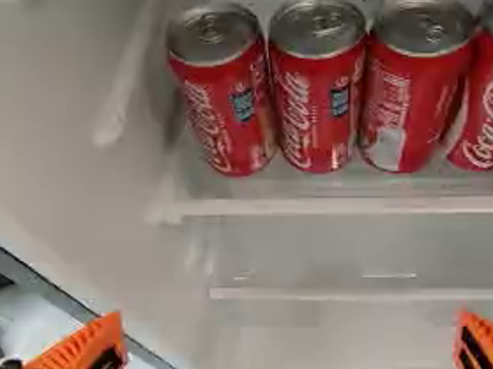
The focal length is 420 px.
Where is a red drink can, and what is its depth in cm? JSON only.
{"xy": [216, 45], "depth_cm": 23.4}
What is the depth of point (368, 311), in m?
0.638
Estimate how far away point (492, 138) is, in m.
0.268
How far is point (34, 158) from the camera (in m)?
0.184
